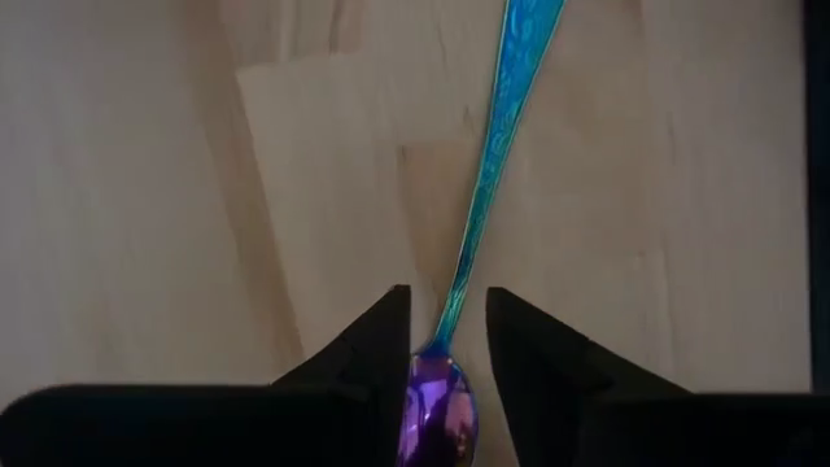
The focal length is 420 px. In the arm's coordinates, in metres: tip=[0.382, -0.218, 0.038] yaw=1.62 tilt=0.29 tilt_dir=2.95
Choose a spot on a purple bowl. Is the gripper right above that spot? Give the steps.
Purple bowl: at (437, 414)
Spot straight below the gripper: (439, 283)
Offset right in the image ≈ -0.001 m
Offset up in the image ≈ -0.043 m
Image right, in the arm's axes = (cos(yaw), sin(yaw)) = (cos(1.62), sin(1.62)) = (-0.049, 0.999)
Image up, in the arm's axes = (-sin(yaw), cos(yaw)) = (-0.999, -0.049)
Move = offset right · image right + offset up · image up = -0.001 · (-0.049, 0.999) + (-0.043) · (-0.999, -0.049) = (0.043, 0.001) m
Goal = tip + move = (0.382, -0.218) + (0.043, 0.001) = (0.425, -0.217) m
Length of the move = √(0.043² + 0.001²) = 0.043 m
Lined up (within 0.02 m)? 0.043 ≥ 0.02, so no
